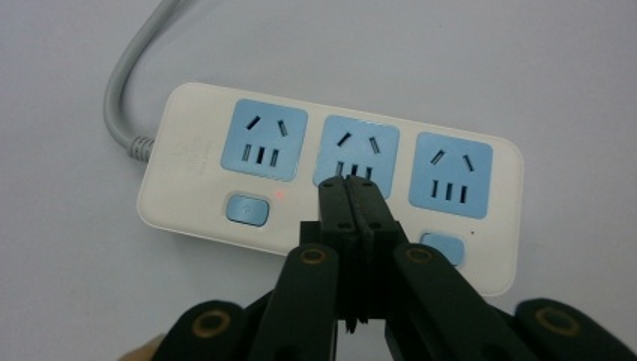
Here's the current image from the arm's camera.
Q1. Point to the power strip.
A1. (196, 161)

